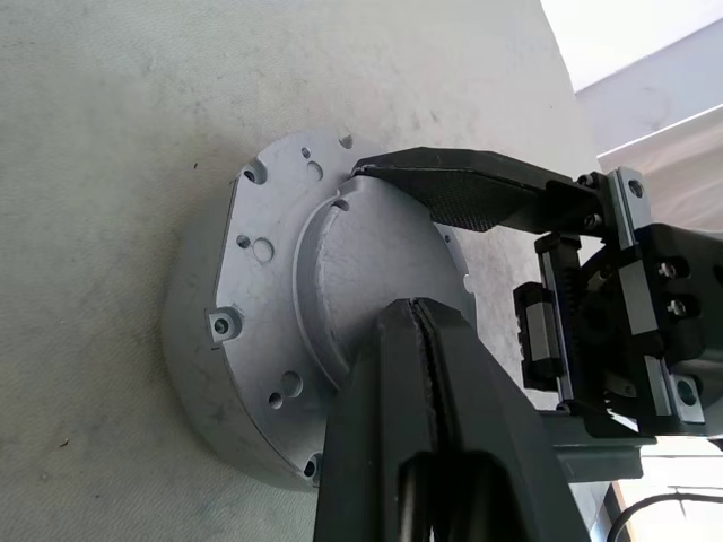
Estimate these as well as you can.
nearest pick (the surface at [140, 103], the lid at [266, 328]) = lid at [266, 328]
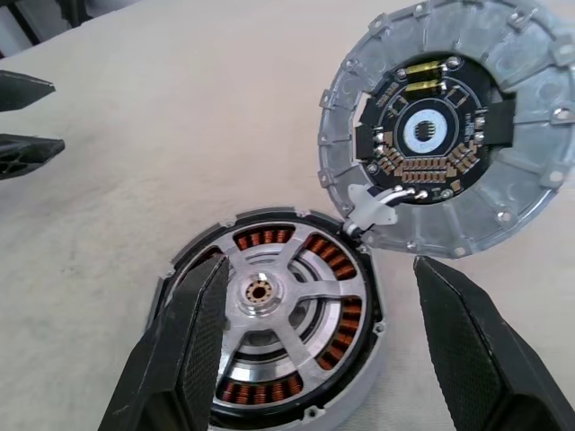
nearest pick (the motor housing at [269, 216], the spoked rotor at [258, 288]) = spoked rotor
